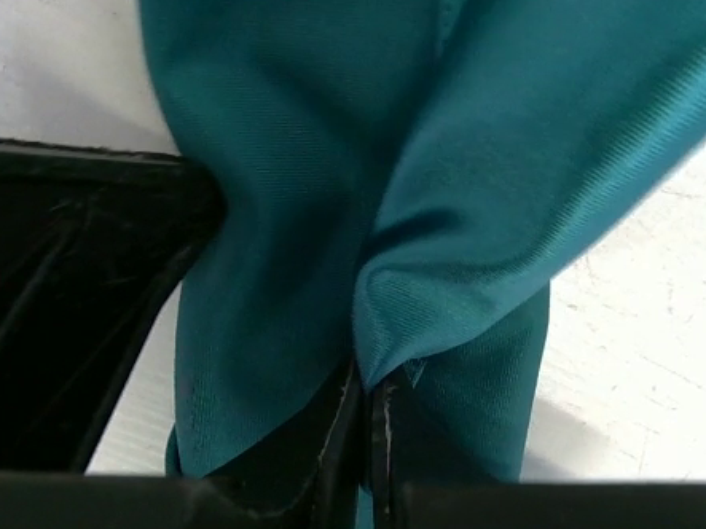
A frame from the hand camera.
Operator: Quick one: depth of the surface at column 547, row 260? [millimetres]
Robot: 117 millimetres
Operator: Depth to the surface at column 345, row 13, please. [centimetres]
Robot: 12.1 centimetres
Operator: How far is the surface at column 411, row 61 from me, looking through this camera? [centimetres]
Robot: 12.2 centimetres
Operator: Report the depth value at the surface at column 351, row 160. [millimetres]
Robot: 130 millimetres
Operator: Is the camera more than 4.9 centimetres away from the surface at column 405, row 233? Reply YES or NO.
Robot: YES
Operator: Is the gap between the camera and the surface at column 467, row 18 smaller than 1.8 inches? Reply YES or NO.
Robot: NO
